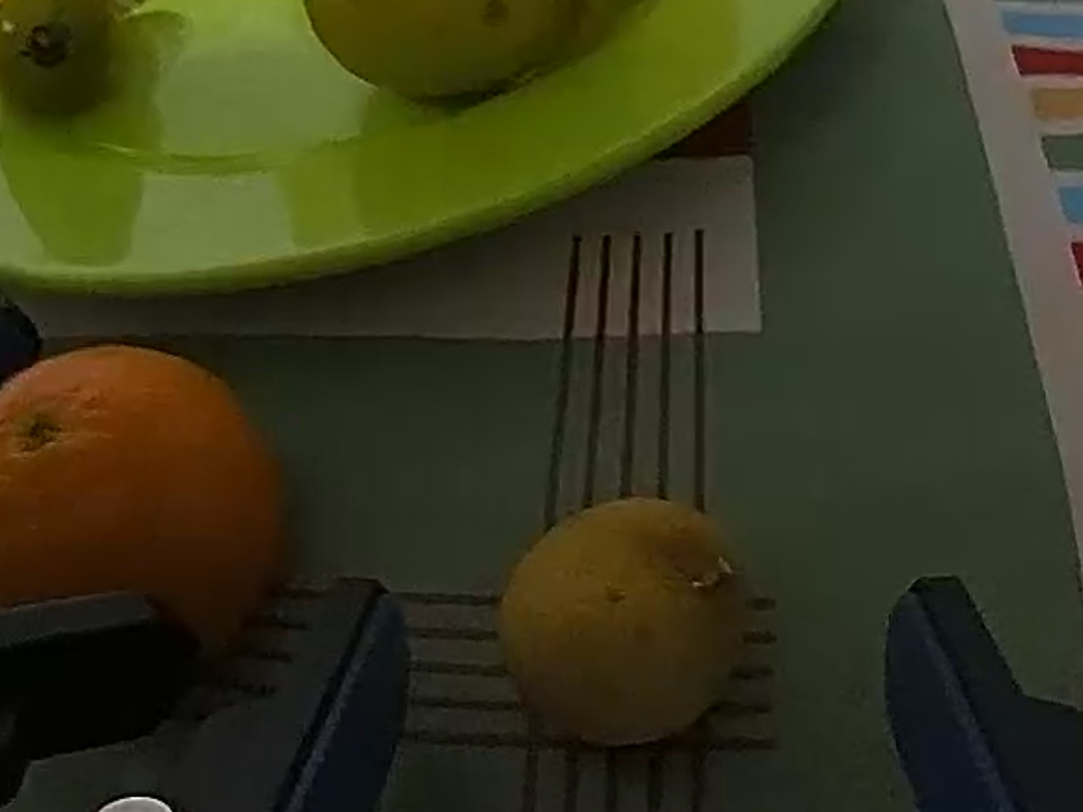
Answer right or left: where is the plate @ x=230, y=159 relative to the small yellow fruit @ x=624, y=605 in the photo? Left.
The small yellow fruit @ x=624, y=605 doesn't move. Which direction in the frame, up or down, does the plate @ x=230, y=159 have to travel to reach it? Down.
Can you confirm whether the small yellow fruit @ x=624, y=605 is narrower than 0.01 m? No.
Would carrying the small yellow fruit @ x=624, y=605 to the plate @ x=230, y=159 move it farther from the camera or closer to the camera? Farther.
